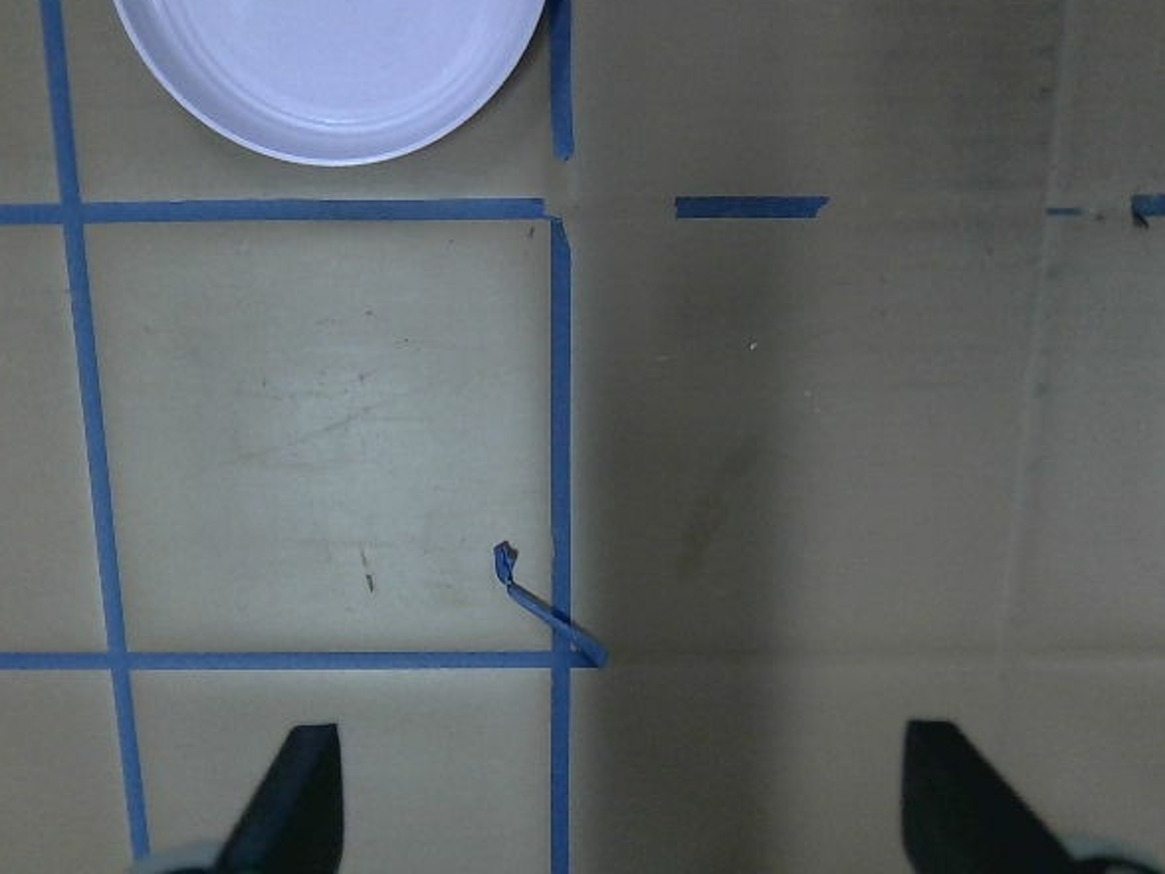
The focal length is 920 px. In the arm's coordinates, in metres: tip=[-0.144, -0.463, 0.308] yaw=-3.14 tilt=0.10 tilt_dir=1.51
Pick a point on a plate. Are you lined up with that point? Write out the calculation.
Plate: at (323, 42)
Where the gripper would land: (584, 390)
Gap right in the picture ≈ -0.122 m
Gap up in the picture ≈ 0.167 m
Picture right, in the arm's axes = (cos(yaw), sin(yaw)) = (cos(-3.14), sin(-3.14)) = (-1.000, -0.002)
Picture up, in the arm's axes = (-sin(yaw), cos(yaw)) = (0.002, -1.000)
Move = gap right · picture right + gap up · picture up = -0.122 · (-1.000, -0.002) + 0.167 · (0.002, -1.000) = (0.122, -0.167) m
Target = tip + move = (-0.144, -0.463) + (0.122, -0.167) = (-0.022, -0.630) m
Length of the move = √(0.122² + (-0.167)²) = 0.207 m
Lined up (within 0.02 m)? 0.207 ≥ 0.02, so no
